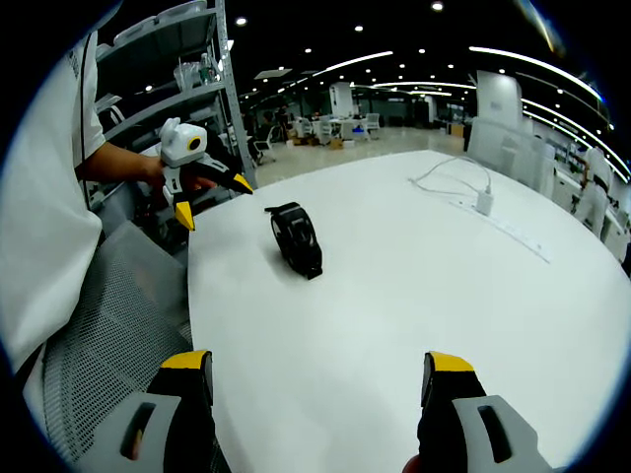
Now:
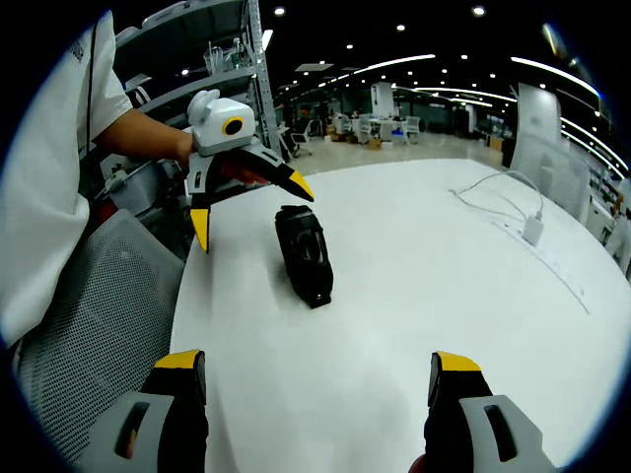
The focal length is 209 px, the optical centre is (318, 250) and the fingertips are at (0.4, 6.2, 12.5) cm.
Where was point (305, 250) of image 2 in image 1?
[300, 233]
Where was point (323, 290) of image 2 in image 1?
[316, 264]
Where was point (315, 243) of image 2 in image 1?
[307, 228]
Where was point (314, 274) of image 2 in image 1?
[306, 253]
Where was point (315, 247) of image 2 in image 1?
[307, 231]
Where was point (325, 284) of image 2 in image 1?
[317, 259]
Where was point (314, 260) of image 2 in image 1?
[307, 241]
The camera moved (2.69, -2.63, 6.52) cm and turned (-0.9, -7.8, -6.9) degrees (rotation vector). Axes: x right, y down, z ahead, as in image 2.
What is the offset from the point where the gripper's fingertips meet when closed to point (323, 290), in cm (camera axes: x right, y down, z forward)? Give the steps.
In image 1: (316, 264)
Lens distortion: small
With the camera's turn undone = (316, 264) rotated by (0.9, 7.8, 6.9) degrees = (343, 262)
Shift in y = 262 − 290 = -28 px
Pixels from centre = 262 − 250 = 12 px
Depth = (focal length × move down − pixels from centre × move ahead) ÷ shift = (209 × (-2.63) − 12 × 6.52) ÷ (-28) = (-549.67 − 78.24) ÷ (-28) = -627.91 ÷ (-28) = 22.4 cm
Right of the camera = (x − centre x) × depth ÷ focal length = (323 − 318) × 22.4 ÷ 209 = 0.5 cm
Down from the camera = (y − centre y) × depth ÷ focal length = (290 − 250) × 22.4 ÷ 209 = 4.3 cm
Offset = (right, down, depth) − fingertips = (0.5, 4.3, 22.4) − (0.4, 6.2, 12.5) = (0.1, -1.9, 9.9) cm
Between the fingers? no
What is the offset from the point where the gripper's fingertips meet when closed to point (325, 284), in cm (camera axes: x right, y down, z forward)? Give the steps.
In image 1: (317, 259)
Lens distortion: small
With the camera's turn undone = (317, 259) rotated by (0.9, 7.8, 6.9) degrees = (345, 257)
Shift in y = 257 − 284 = -27 px
Pixels from centre = 257 − 250 = 7 px
Depth = (focal length × move down − pixels from centre × move ahead) ÷ shift = (209 × (-2.63) − 7 × 6.52) ÷ (-27) = (-549.67 − 45.64) ÷ (-27) = -595.31 ÷ (-27) = 22.0 cm
Right of the camera = (x − centre x) × depth ÷ focal length = (325 − 318) × 22.0 ÷ 209 = 0.7 cm
Down from the camera = (y − centre y) × depth ÷ focal length = (284 − 250) × 22.0 ÷ 209 = 3.6 cm
Offset = (right, down, depth) − fingertips = (0.7, 3.6, 22.0) − (0.4, 6.2, 12.5) = (0.3, -2.6, 9.5) cm
Between the fingers? no
